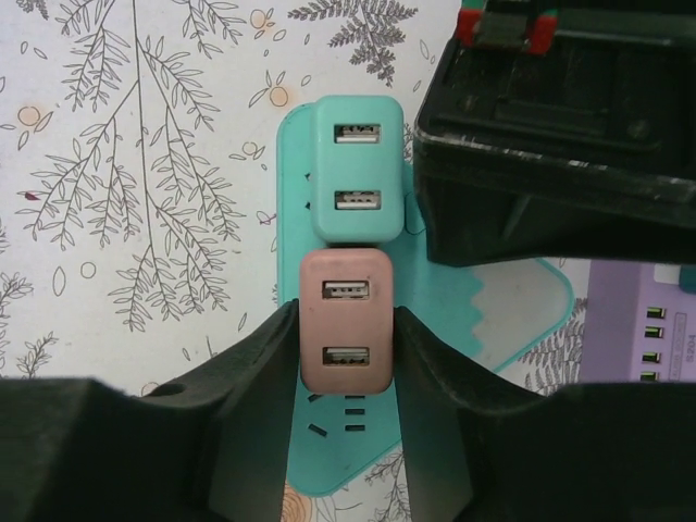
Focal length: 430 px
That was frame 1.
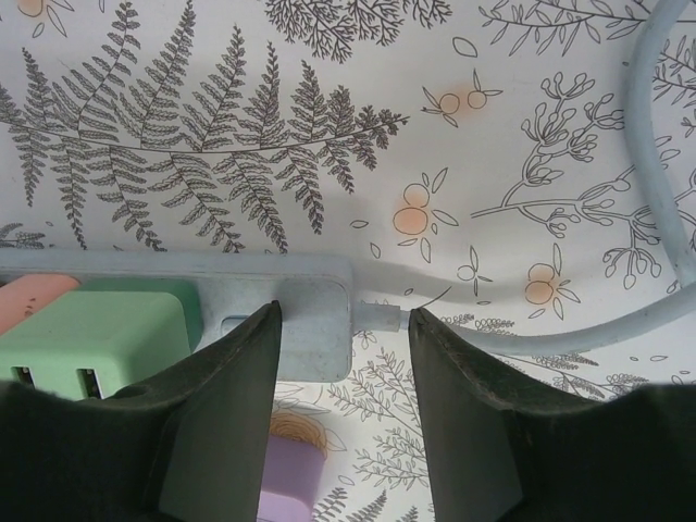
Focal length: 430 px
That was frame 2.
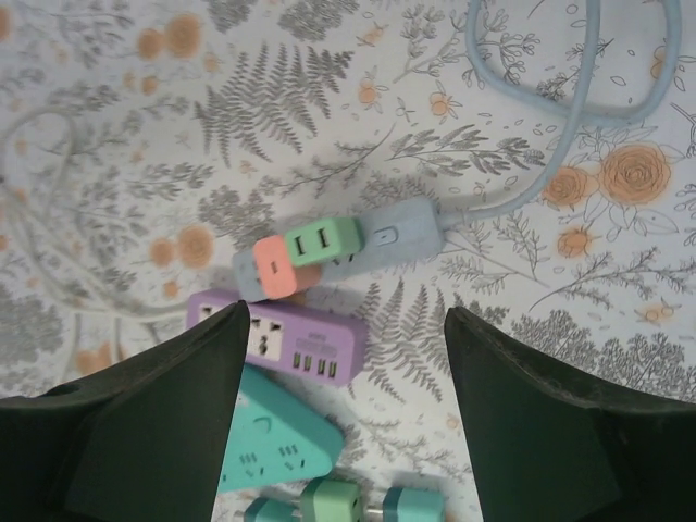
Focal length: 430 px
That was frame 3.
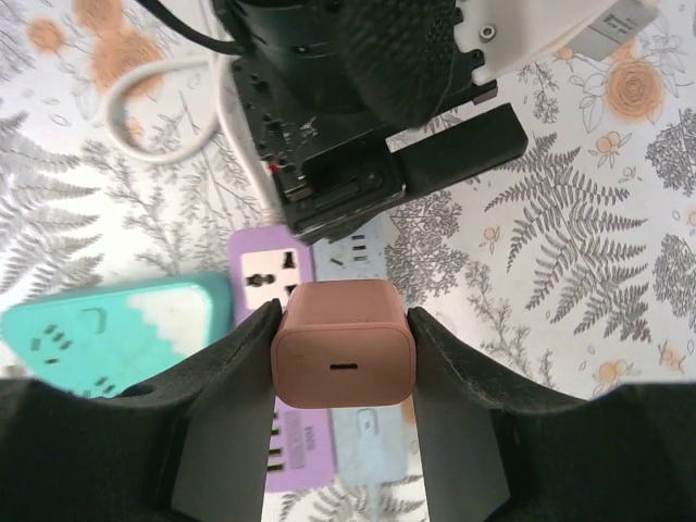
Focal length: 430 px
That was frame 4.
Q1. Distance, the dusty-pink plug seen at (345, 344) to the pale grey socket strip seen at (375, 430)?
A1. 15.6 cm

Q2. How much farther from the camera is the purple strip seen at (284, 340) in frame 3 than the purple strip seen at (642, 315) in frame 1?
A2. 14.2 cm

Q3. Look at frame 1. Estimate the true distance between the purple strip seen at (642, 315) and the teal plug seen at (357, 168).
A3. 17.2 cm

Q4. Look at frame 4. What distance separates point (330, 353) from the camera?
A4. 12.3 cm

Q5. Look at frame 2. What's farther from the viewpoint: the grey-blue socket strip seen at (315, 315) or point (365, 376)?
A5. point (365, 376)

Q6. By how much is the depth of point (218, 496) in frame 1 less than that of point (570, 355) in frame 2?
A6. 11.0 cm

